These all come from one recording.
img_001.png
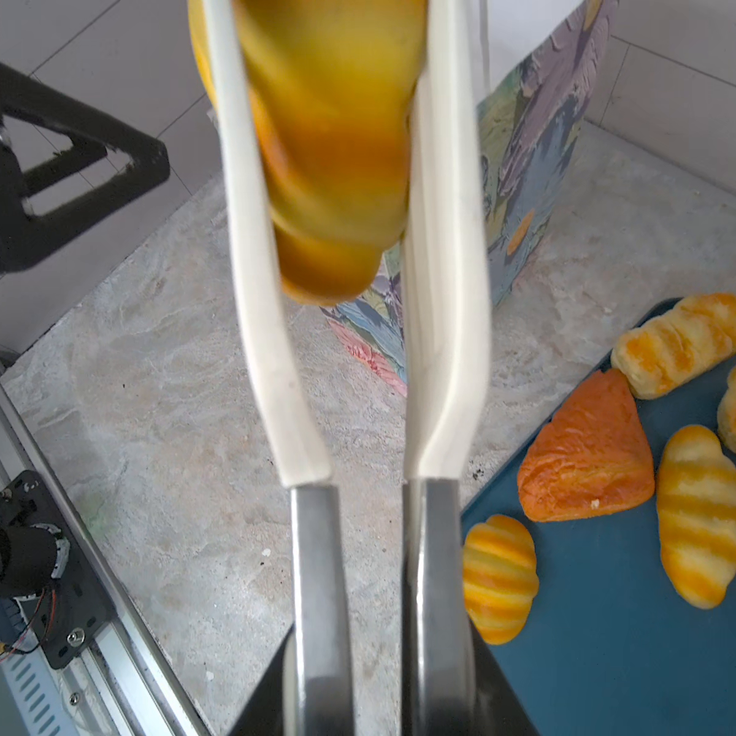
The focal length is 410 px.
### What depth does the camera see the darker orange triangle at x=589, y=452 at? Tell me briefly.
Close to 33.8 cm.

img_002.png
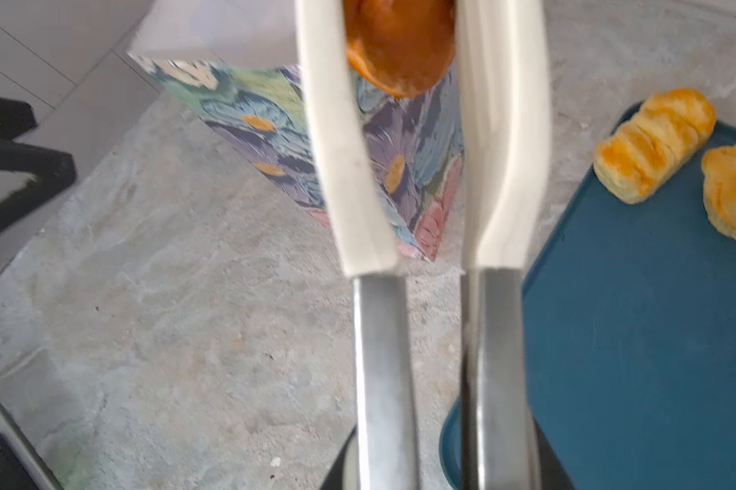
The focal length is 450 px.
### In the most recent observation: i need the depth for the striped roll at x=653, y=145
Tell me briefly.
Looks like 39.6 cm.

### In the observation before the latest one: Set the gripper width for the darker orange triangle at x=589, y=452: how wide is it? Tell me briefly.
Just about 10.4 cm.

